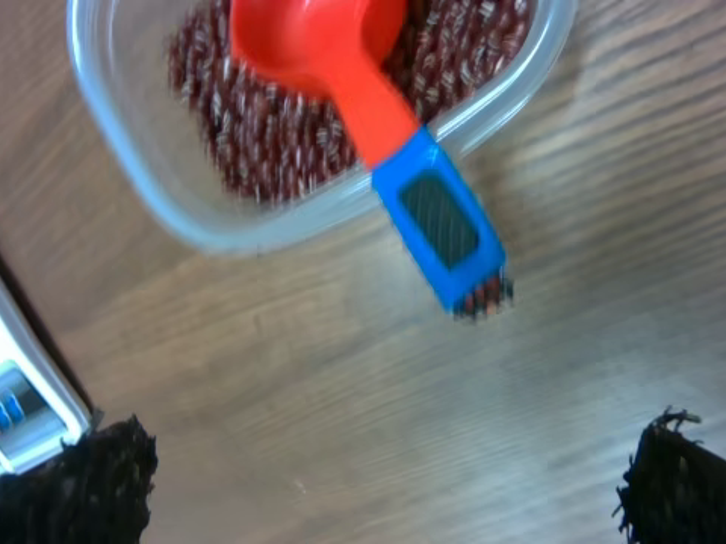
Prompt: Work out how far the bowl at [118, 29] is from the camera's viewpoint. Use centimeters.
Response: 17.4

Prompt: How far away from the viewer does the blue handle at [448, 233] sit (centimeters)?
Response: 13.1

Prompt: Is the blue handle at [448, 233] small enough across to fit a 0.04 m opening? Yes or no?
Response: yes

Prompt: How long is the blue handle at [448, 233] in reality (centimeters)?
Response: 4.4

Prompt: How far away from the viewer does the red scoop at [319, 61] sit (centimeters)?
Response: 15.4

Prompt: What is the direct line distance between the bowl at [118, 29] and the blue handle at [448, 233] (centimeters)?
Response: 14.3

